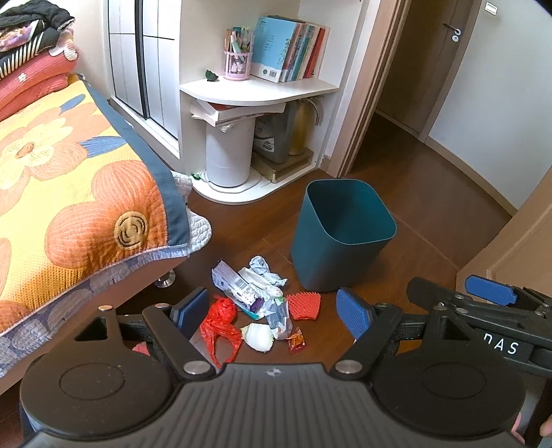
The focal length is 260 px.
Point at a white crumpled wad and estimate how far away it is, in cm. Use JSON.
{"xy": [259, 337], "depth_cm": 68.5}
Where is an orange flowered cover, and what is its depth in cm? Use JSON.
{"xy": [69, 193], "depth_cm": 35.0}
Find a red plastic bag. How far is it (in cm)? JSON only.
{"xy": [220, 319], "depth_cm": 69.7}
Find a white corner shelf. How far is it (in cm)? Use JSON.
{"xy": [255, 90], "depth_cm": 81.4}
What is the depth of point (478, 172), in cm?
175.4
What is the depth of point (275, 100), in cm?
79.2
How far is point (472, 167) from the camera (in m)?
1.780
